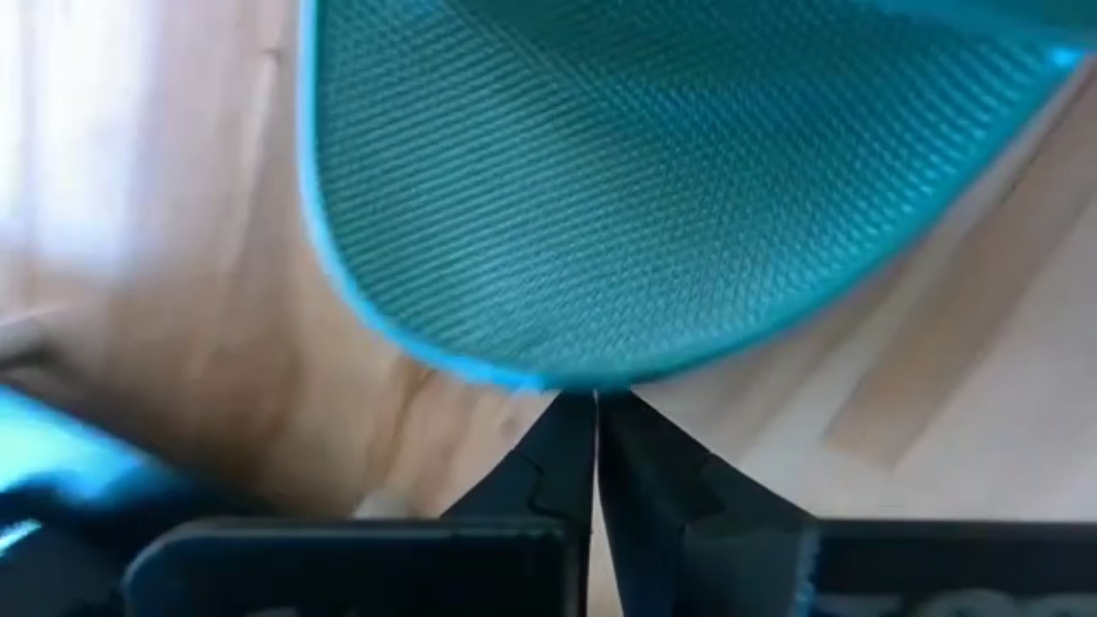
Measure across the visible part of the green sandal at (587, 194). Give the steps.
True size ~ 11.8 cm
Opposite edges: (304, 194), (955, 194)
Apparent size = 955 - 304 = 651 px
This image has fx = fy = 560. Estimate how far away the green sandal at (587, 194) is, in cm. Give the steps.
Distance from the camera = focal length * true size / apparent size = 560 * 11.8 / 651 = 10.2 cm
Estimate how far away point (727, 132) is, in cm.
9.8
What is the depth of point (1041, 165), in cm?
9.1
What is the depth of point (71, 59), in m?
0.117
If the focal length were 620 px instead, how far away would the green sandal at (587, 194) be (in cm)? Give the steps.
Distance from the camera = focal length * true size / apparent size = 620 * 11.8 / 651 = 11.2 cm
